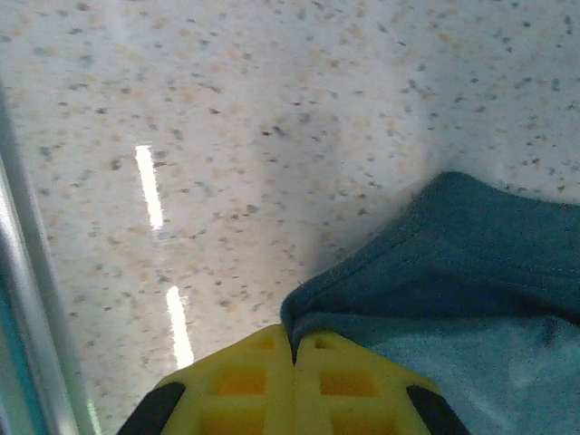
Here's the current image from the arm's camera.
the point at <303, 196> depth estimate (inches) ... 4.8
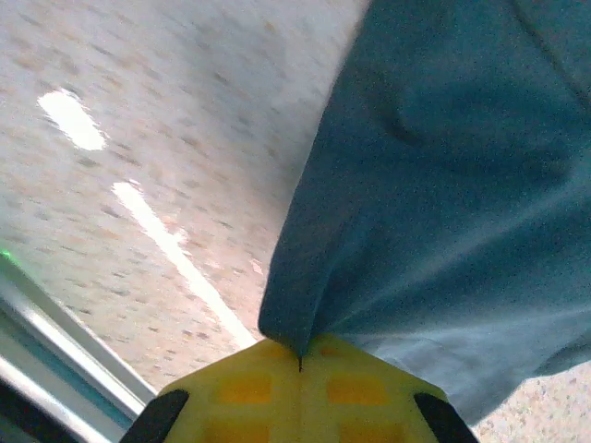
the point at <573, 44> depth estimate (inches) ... 5.2
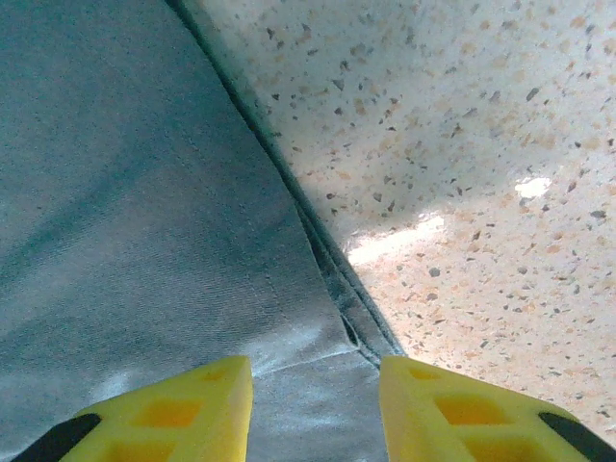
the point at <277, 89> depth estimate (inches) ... 4.0
